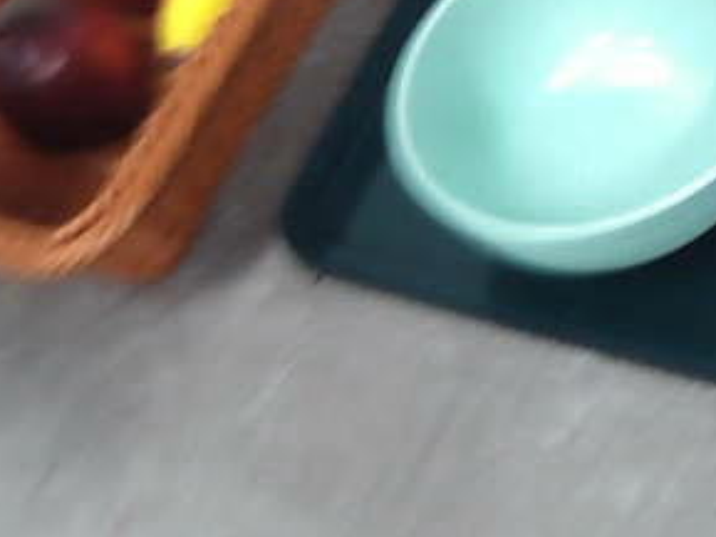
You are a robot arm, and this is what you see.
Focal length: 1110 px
quick check: the spot at pixel [169, 154] or the spot at pixel [682, 483] closer to cam? Answer in a sentence.
Of the spot at pixel [169, 154] and the spot at pixel [682, 483], nearest the camera position is the spot at pixel [682, 483].
How much distance separates the camera from the spot at pixel [603, 238] in cm? No need to be exact. Answer in a sentence.
The spot at pixel [603, 238] is at a depth of 30 centimetres.
how far away is the spot at pixel [380, 290] from the camera in this shot
Report lengths in cm. No need to be exact. Answer in a sentence.
The camera depth at the spot at pixel [380, 290] is 39 centimetres.
What distance separates the spot at pixel [241, 426] from the camera in cm? No need to be exact. Answer in a sentence.
The distance from the camera to the spot at pixel [241, 426] is 39 centimetres.
Identify the one closer to the camera: the spot at pixel [348, 110] or the spot at pixel [377, 345]. Answer in a sentence.
Checking the spot at pixel [348, 110] against the spot at pixel [377, 345], the one with less depth is the spot at pixel [377, 345].
Determine the distance from the spot at pixel [377, 345] to the spot at pixel [241, 426]. Report lengths in cm. No need to be exact. Reply in plain English.
Straight-line distance, the spot at pixel [377, 345] to the spot at pixel [241, 426]: 6 centimetres.
